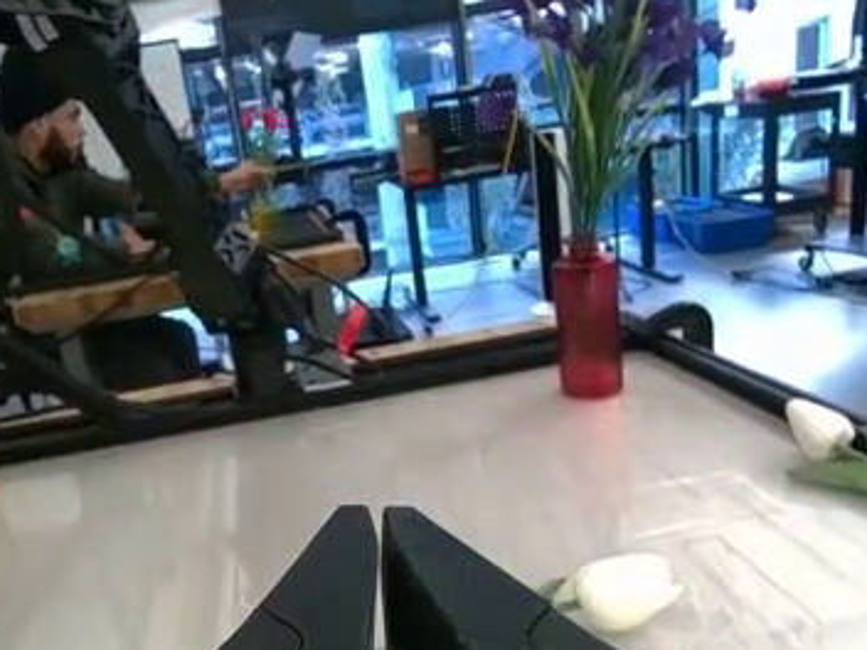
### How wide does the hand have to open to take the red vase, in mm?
52

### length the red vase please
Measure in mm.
135

